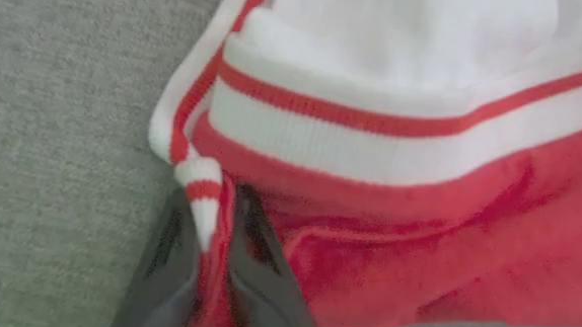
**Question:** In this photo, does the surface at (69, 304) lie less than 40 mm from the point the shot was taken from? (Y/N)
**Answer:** N.

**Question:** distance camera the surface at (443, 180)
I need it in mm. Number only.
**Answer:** 100

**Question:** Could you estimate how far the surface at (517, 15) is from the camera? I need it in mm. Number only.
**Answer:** 110

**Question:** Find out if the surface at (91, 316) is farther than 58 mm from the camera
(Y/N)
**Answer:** Y.

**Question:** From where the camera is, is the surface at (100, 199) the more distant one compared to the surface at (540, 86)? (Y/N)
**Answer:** N.

